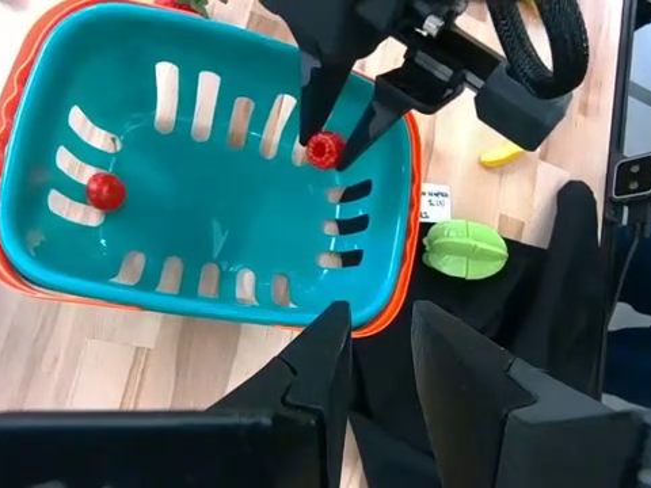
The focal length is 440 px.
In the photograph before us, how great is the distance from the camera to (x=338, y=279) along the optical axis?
33.4 cm

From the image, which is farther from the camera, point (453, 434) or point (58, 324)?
point (58, 324)

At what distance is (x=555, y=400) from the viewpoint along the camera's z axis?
0.059 metres

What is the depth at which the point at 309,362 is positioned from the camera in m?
0.072

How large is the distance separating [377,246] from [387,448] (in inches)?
6.19

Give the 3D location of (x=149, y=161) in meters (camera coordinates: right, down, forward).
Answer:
(-0.128, -0.060, 0.328)

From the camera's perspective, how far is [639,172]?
434 mm

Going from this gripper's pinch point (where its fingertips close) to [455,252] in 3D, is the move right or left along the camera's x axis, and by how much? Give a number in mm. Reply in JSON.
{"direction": "right", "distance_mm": 91}

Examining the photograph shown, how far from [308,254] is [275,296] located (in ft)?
0.143

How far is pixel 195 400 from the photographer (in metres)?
0.321

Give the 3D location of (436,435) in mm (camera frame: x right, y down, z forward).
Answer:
(22, 38, 85)

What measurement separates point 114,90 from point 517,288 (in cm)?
34.9

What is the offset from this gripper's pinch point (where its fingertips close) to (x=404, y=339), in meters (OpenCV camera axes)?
(0.049, 0.058, 0.247)

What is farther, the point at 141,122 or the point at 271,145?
the point at 271,145

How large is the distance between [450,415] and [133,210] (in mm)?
296

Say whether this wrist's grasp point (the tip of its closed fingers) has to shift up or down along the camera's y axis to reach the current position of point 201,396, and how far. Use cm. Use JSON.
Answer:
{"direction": "down", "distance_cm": 9.1}

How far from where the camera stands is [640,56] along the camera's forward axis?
1.830 metres

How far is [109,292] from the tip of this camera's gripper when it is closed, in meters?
0.164

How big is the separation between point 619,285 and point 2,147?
523mm

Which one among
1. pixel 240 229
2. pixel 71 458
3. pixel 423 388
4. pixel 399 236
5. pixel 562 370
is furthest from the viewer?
pixel 562 370

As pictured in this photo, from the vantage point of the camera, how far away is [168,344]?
320 mm

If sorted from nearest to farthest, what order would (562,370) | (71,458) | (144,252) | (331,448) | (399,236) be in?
(71,458) → (331,448) → (399,236) → (144,252) → (562,370)

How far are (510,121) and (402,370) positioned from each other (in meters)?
0.216

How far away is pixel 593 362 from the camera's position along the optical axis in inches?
16.37

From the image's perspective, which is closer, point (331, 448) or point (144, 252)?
point (331, 448)

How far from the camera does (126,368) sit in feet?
1.018

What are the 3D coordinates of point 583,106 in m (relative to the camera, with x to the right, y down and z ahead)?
(0.288, -0.154, 0.473)
